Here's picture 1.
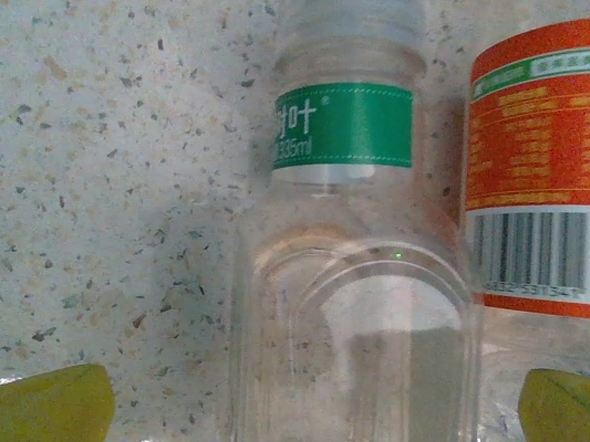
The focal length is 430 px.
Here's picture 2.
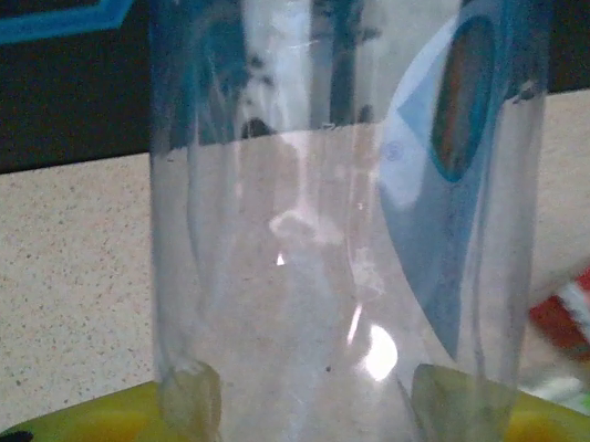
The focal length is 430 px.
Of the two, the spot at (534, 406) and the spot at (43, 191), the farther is the spot at (43, 191).
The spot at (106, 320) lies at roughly 35.9cm from the camera.
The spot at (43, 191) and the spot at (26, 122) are 7.0cm apart.
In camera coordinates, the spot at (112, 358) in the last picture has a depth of 34.5cm.
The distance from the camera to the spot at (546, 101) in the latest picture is 41.5cm.
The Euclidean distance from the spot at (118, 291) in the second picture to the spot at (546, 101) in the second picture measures 43.7cm.
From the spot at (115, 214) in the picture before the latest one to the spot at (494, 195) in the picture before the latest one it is 11.0cm.
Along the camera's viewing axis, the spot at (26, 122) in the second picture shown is 38.0cm out.
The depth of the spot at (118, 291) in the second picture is 36.9cm.
